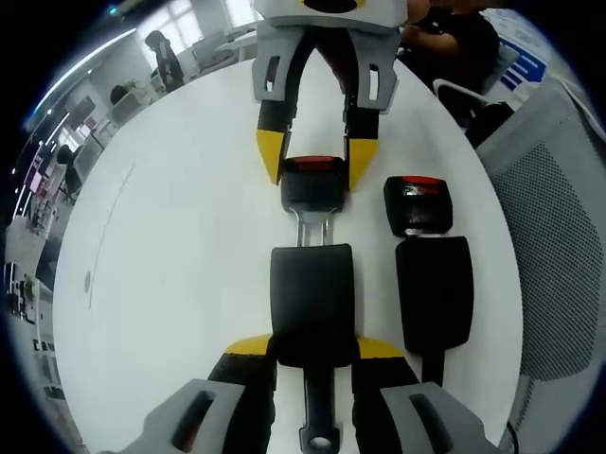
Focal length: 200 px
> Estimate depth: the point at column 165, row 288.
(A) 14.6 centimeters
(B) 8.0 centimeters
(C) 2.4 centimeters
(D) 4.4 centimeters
(A)
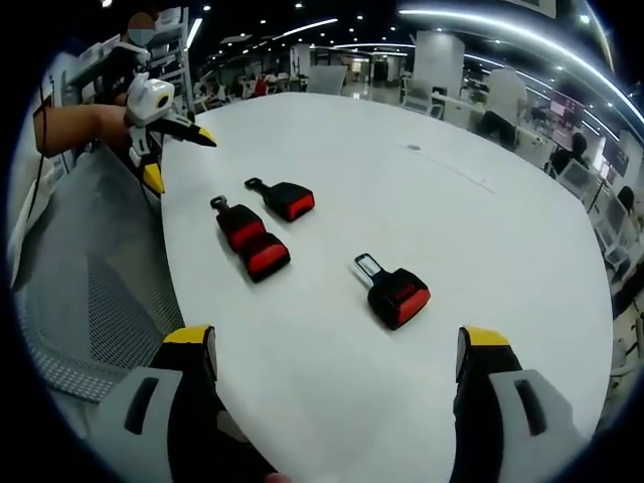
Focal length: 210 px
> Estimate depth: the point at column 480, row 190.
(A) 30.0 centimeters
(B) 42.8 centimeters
(B)
